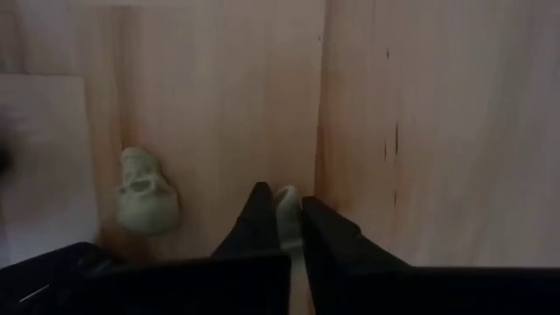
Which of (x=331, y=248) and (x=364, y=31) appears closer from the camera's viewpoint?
(x=331, y=248)

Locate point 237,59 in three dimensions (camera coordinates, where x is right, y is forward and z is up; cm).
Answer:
(-1.7, 10.8, 3.8)

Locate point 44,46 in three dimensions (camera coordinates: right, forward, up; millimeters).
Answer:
(-93, 109, 44)

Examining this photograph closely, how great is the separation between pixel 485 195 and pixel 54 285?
6.62 inches

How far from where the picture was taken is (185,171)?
11.9cm

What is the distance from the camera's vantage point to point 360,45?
0.106m

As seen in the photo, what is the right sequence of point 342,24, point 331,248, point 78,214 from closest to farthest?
point 331,248, point 342,24, point 78,214

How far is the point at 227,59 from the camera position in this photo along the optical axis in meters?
0.108

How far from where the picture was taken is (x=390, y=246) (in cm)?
12.3

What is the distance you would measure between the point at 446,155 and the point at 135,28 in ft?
0.432

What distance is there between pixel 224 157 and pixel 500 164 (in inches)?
4.41

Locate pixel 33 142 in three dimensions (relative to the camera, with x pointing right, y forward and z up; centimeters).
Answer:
(-10.4, 11.8, 0.8)

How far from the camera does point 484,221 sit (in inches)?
4.69

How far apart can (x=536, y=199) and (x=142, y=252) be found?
170 millimetres

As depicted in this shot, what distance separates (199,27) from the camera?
106 millimetres

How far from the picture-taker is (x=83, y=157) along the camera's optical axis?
119 millimetres

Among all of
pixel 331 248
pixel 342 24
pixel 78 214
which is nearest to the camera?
pixel 331 248

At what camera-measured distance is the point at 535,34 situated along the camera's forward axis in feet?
0.337

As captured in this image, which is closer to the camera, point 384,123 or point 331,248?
point 331,248

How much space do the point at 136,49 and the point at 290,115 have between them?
0.212ft

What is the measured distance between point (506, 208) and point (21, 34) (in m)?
0.207

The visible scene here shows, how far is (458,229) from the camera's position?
0.120 metres
